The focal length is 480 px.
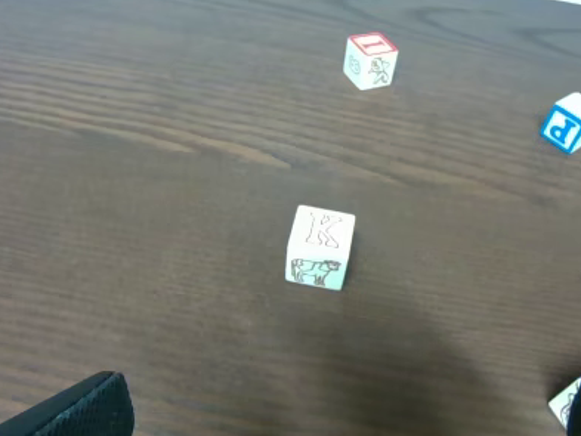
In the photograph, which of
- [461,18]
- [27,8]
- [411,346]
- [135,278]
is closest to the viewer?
[411,346]

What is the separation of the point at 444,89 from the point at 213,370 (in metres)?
0.289

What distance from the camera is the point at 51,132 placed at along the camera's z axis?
32.2cm

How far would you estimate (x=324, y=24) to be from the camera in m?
0.441

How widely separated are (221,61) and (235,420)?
27.8 centimetres

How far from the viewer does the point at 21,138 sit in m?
0.316

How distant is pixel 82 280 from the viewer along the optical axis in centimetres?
25.1

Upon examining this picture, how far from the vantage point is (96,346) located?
0.228 metres

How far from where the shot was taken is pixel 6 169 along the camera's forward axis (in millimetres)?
298

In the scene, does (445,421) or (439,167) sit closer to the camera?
(445,421)

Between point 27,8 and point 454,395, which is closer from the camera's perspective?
point 454,395

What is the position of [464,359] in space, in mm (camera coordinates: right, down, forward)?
(87, 71, 229)

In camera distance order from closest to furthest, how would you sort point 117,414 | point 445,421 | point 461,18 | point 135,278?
point 117,414 < point 445,421 < point 135,278 < point 461,18

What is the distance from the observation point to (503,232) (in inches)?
11.26

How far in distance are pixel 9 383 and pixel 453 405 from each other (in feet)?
0.640

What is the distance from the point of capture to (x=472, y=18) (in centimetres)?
47.3

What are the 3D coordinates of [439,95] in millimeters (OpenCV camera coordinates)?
(121, -99, 379)

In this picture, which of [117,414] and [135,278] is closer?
[117,414]

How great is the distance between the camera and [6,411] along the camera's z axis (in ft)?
0.683

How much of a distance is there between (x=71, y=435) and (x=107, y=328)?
0.533ft

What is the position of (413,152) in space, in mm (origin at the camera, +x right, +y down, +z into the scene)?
(86, -45, 330)

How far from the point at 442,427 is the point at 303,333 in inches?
3.06

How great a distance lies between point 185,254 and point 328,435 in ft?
0.391
